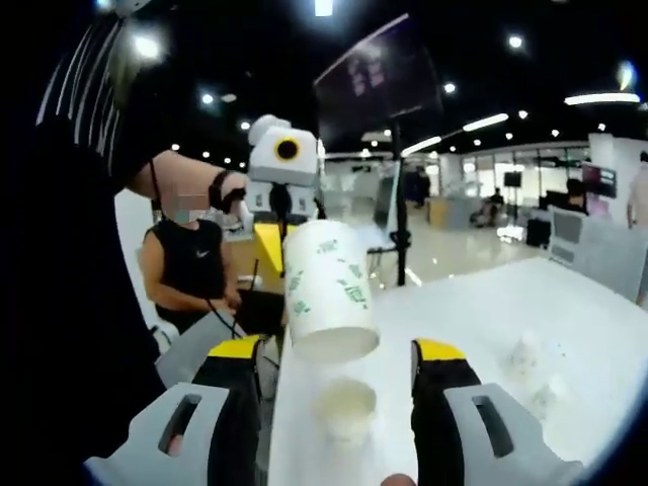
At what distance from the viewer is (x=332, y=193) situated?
561.1cm

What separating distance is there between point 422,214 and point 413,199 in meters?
0.432

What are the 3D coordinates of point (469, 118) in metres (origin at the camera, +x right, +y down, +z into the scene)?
(3.019, -2.873, 3.480)

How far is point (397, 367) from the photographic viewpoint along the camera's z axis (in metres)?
0.355

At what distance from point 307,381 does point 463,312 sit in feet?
1.403

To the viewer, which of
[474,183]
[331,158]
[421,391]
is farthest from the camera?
[331,158]

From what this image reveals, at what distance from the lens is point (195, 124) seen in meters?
2.856

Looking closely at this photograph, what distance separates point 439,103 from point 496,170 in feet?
17.676

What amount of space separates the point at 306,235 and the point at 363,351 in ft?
0.290

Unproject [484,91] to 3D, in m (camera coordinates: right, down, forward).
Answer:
(2.586, -2.683, 2.270)

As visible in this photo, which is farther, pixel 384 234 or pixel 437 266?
pixel 437 266

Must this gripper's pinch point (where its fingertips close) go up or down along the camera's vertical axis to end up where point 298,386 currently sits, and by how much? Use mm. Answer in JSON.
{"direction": "down", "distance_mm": 197}

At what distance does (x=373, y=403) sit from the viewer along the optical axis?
19.3 cm

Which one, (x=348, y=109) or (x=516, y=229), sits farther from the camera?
(x=516, y=229)

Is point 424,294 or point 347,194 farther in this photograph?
point 347,194

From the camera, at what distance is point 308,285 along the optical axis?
0.127 metres

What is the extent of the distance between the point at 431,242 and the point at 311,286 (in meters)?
4.389

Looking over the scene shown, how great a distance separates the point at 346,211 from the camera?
526.8cm

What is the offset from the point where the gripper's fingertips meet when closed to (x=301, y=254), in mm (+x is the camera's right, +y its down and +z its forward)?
(-33, -50, 17)

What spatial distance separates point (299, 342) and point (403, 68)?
25.97 inches

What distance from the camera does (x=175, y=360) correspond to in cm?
20.9

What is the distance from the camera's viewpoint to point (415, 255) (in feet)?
11.376

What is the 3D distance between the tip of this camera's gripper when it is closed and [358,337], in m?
0.013

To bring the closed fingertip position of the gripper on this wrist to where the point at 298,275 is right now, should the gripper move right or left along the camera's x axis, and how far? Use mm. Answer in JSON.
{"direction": "left", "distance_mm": 34}

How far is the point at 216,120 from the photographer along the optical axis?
3.023m

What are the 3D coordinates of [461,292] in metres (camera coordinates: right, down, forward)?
(0.403, 0.142, 0.591)

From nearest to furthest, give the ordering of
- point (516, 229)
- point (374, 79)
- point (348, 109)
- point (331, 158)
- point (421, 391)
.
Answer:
point (421, 391) → point (374, 79) → point (348, 109) → point (516, 229) → point (331, 158)
